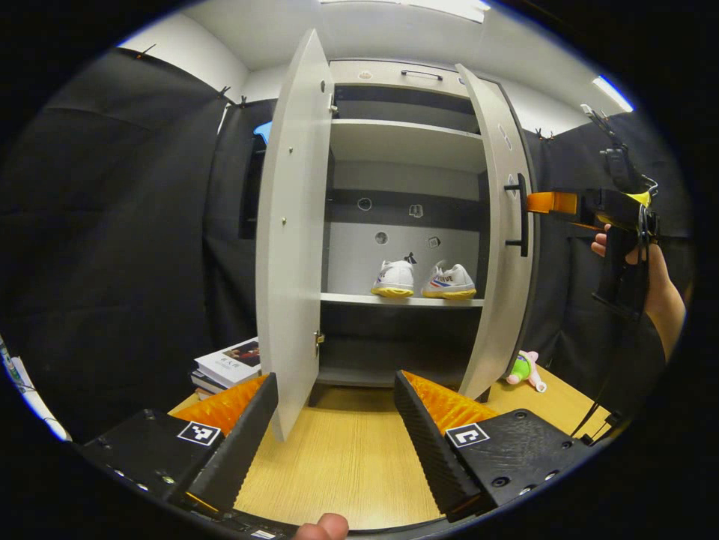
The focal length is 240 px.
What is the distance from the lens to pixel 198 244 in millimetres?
875

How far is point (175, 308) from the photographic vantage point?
0.755 meters

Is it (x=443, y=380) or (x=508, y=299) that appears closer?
(x=508, y=299)

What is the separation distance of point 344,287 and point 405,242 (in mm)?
282

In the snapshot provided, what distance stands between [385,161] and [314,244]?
0.503 m

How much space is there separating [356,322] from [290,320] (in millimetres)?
534

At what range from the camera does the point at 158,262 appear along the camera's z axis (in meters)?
0.680

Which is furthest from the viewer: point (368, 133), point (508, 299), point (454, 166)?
point (454, 166)

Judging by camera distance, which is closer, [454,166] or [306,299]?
[306,299]

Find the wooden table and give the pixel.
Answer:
(347, 465)

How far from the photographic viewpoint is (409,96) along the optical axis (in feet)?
1.718

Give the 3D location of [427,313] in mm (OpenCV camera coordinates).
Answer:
(246, 178, 828)

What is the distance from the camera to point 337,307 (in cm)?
83.4

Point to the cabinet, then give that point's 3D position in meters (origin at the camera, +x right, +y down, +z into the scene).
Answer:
(403, 143), at (0.132, -0.415, 0.599)

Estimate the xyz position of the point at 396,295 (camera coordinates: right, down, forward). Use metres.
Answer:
(0.077, 0.059, 0.491)

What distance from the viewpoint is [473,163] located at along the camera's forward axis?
0.658 meters

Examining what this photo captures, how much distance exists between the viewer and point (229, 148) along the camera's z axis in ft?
3.057

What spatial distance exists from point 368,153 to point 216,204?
28.48 inches

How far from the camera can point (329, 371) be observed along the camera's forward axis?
596mm
